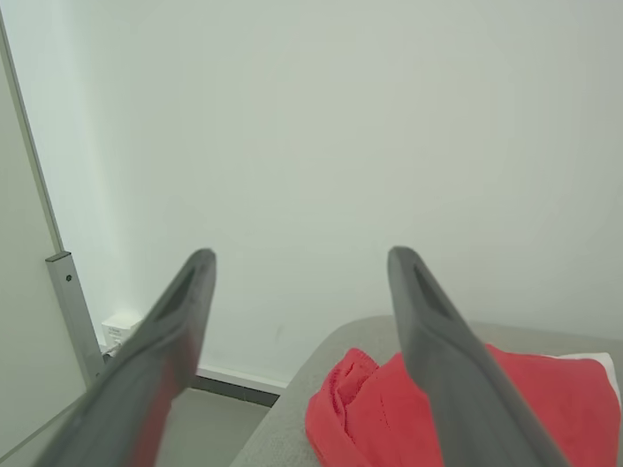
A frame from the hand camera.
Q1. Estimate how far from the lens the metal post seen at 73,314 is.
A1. The metal post seen at 73,314 sits about 33.7 inches away.

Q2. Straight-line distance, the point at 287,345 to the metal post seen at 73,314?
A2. About 17.7 inches apart.

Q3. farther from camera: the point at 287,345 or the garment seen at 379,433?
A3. I think the point at 287,345.

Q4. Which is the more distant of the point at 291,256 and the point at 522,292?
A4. That would be the point at 291,256.

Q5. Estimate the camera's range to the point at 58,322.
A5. The depth is 33.2 inches.

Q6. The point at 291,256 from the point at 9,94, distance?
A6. About 23.0 inches.

